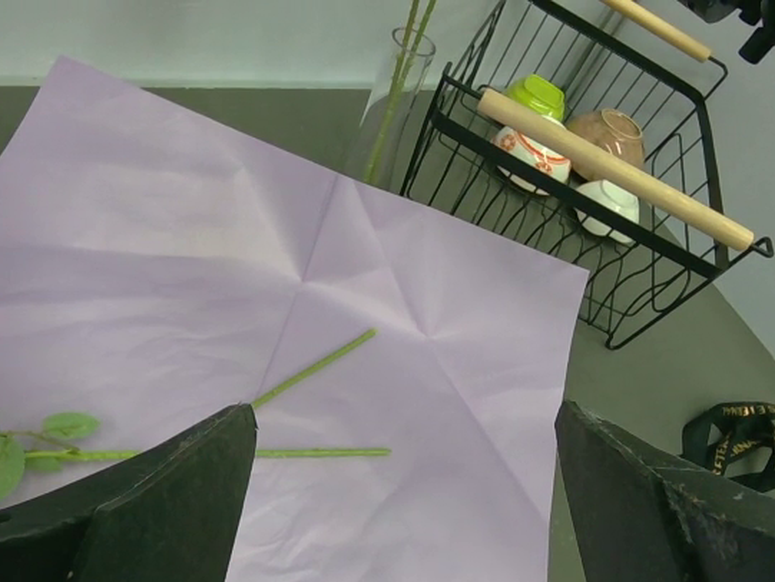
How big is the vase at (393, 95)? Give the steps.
Real size ≈ 12.6 cm
Endpoints: (365, 183), (414, 31)
Size in pixels = √((414 - 365)² + (183 - 31)²) = 160 px
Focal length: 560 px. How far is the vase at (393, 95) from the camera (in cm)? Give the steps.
Distance from the camera = focal length × real size / size in pixels = 560 × 12.6 / 160 = 44.1 cm
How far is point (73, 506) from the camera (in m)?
0.080
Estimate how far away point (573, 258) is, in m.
0.676
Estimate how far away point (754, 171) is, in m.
0.750
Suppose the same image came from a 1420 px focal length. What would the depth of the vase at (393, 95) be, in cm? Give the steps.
Distance from the camera = focal length × real size / size in pixels = 1420 × 12.6 / 160 = 111.8 cm
